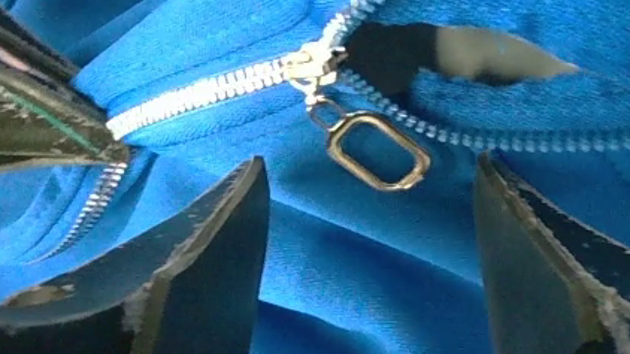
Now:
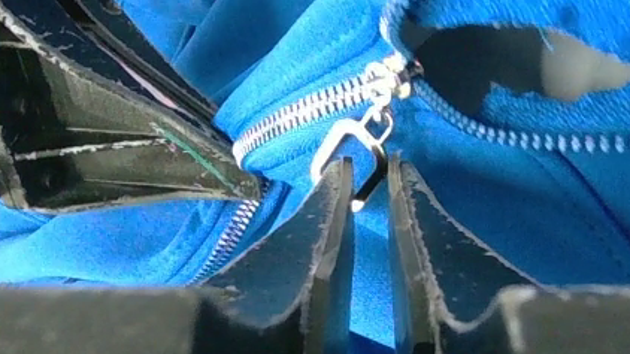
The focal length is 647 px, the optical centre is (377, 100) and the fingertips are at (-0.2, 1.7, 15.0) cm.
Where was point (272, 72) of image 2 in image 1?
[160, 43]
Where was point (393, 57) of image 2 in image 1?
[316, 43]
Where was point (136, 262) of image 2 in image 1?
out of view
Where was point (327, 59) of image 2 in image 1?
[234, 38]
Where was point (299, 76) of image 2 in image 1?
[199, 53]
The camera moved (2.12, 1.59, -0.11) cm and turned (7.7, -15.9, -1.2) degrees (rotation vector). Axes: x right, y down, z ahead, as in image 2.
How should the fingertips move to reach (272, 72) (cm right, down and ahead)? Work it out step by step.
Same point in image 1: (160, 43)
Lens distortion: small
Corrected for the turn = (160, 43) rotated by (-7.7, 15.9, 1.2) degrees = (348, 129)
Parallax in x = 348 - 272 = 76 px
Pixels from centre = 348 - 377 = -29 px
Depth = (focal length × move right - pixels from centre × move ahead) / parallax = (647 × 2.12 - (-29) × (-0.11)) / 76 = (1371.64 - 3.19) / 76 = 1368.45 / 76 = 18.0 cm
Right of the camera = (x - centre x) × depth / focal length = (272 - 377) × 18.0 / 647 = -2.9 cm
Down from the camera = (y - centre y) × depth / focal length = (72 - 100) × 18.0 / 647 = -0.8 cm
From the fingertips = (right, down, depth) - fingertips = (-2.9, -0.8, 18.0) - (-0.2, 1.7, 15.0) = (-2.7, -2.5, 3.0) cm
Would closing now pinch that exact spot? no
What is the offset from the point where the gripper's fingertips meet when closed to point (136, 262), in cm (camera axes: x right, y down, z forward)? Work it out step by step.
Same point in image 1: out of view, so can't triangulate
Depth by eye ≈ 24.1 cm
Right of the camera = (x - centre x) × depth / focal length = (136 - 377) × 24.1 / 647 = -9.0 cm
Down from the camera = (y - centre y) × depth / focal length = (262 - 100) × 24.1 / 647 = 6.0 cm
From the fingertips = (right, down, depth) - fingertips = (-9.0, 6.0, 24.1) - (-0.2, 1.7, 15.0) = (-8.8, 4.3, 9.1) cm
Would closing now pinch that exact spot? no
